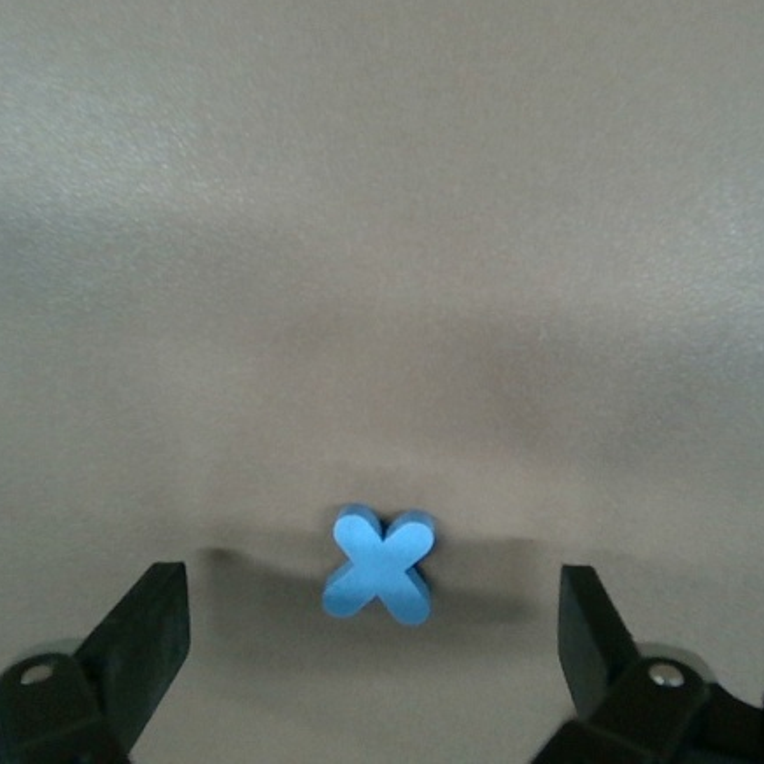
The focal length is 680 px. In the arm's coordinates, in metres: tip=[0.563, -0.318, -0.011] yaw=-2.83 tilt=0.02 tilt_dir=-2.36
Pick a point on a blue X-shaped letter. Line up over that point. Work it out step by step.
Blue X-shaped letter: pixel (381, 563)
Where the gripper would land: (372, 607)
Gap right in the image ≈ 0.002 m
Gap up in the image ≈ 0.016 m
Image right, in the arm's axes = (cos(yaw), sin(yaw)) = (cos(-2.83), sin(-2.83)) = (-0.952, -0.307)
Image up, in the arm's axes = (-sin(yaw), cos(yaw)) = (0.307, -0.952)
Move = gap right · image right + gap up · image up = 0.002 · (-0.952, -0.307) + 0.016 · (0.307, -0.952) = (0.003, -0.016) m
New position = tip + move = (0.563, -0.318) + (0.003, -0.016) = (0.566, -0.334) m
Length of the move = √(0.003² + (-0.016)²) = 0.016 m
Lined up before the move (within 0.02 m)? 0.016 < 0.02, so yes
